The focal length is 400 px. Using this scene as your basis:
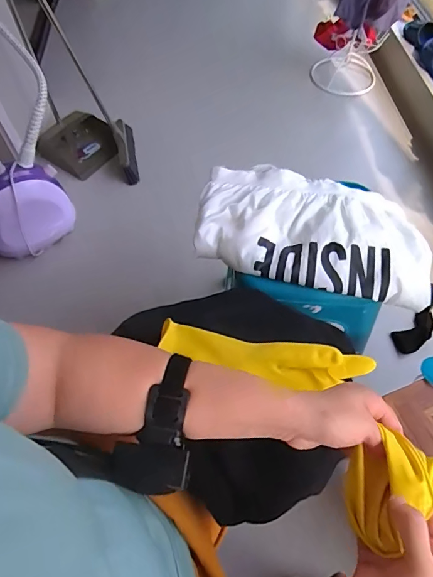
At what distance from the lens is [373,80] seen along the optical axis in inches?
63.26

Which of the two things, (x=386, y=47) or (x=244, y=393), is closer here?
(x=244, y=393)

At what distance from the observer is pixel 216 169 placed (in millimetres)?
793

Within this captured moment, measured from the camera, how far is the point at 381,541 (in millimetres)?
351

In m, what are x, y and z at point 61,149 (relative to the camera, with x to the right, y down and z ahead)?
(-0.559, -0.506, 1.464)

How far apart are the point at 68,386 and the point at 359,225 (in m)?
0.550

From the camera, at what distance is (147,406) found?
0.371 metres

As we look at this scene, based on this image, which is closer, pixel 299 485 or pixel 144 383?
pixel 144 383

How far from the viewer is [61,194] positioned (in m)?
1.250

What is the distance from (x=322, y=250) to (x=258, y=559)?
67.4 centimetres

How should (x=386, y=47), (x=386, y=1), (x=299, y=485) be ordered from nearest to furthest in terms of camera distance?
(x=299, y=485), (x=386, y=1), (x=386, y=47)

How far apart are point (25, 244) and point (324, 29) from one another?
1.338 meters

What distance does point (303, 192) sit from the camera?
0.759 meters

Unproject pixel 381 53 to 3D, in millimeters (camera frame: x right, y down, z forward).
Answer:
(674, -957, 1548)

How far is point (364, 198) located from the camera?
74.7 cm

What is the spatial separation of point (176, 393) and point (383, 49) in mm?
1733

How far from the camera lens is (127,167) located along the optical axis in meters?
1.355

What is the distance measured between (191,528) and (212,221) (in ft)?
1.608

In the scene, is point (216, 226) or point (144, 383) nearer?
point (144, 383)

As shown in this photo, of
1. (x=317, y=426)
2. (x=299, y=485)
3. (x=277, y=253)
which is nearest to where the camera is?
(x=317, y=426)

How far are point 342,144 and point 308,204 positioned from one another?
92.3 centimetres

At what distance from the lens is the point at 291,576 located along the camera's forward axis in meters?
0.869

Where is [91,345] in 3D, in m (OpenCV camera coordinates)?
(-0.115, 0.053, 0.383)
